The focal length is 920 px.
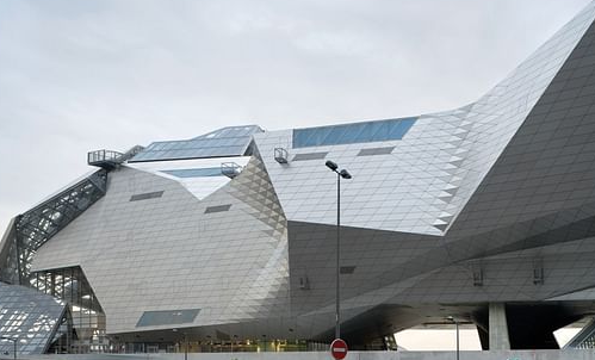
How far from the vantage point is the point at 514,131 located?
2211 inches

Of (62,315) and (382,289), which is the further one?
(62,315)

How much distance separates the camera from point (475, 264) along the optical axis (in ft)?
200

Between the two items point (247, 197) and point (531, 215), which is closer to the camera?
point (531, 215)

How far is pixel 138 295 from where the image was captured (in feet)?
248

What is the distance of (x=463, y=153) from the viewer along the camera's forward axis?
63.7 m

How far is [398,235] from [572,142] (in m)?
13.3

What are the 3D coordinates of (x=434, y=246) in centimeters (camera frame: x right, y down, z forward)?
(903, 436, 6066)

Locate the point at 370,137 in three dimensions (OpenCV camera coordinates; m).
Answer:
(5.44, -3.17, 68.72)

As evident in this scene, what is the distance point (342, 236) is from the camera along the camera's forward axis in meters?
62.9

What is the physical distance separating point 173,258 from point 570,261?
32317 millimetres

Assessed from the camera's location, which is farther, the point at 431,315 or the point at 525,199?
the point at 431,315

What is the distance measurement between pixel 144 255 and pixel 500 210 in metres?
32.2

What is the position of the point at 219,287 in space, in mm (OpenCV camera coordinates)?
(-6078, 8463, 71755)

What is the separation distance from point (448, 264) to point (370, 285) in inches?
225

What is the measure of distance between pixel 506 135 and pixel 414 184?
333 inches

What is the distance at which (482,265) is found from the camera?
6074 cm

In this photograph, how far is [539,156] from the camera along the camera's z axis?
5551cm

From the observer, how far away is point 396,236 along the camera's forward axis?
202 ft

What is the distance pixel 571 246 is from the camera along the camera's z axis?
191 feet

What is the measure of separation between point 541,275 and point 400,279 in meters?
9.41
